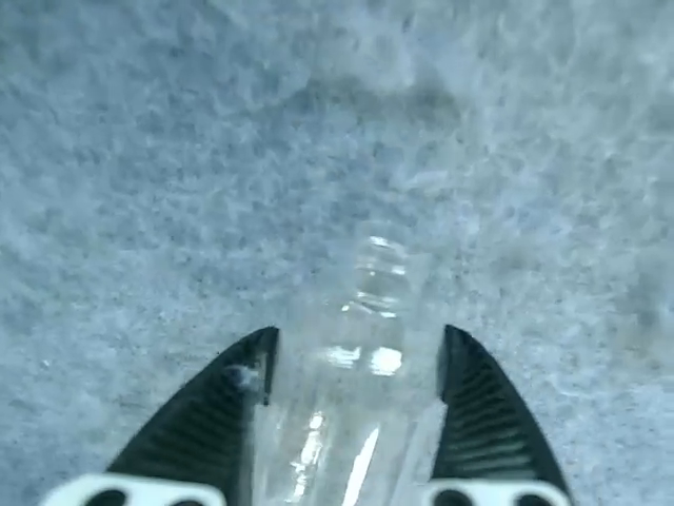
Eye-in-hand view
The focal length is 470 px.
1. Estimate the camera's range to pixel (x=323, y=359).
13.2 cm
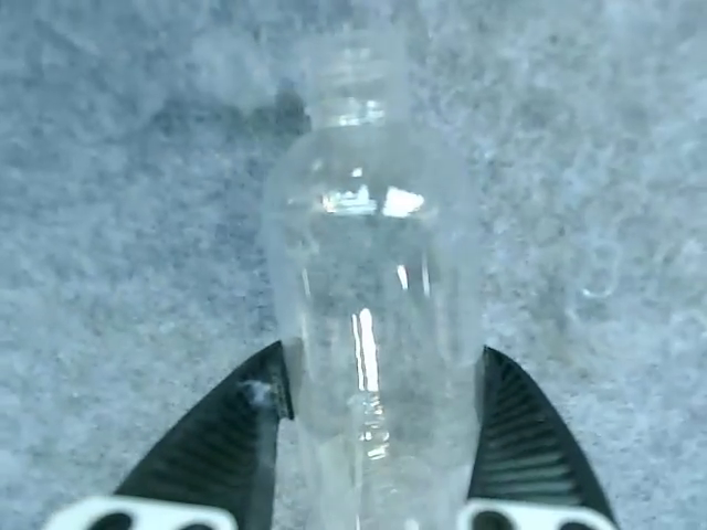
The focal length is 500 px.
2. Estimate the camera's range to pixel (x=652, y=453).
14.2 cm
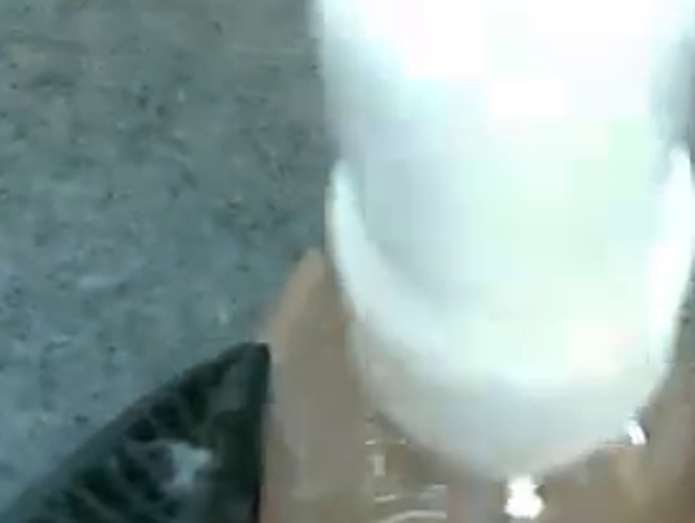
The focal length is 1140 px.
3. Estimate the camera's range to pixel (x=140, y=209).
21.3 cm
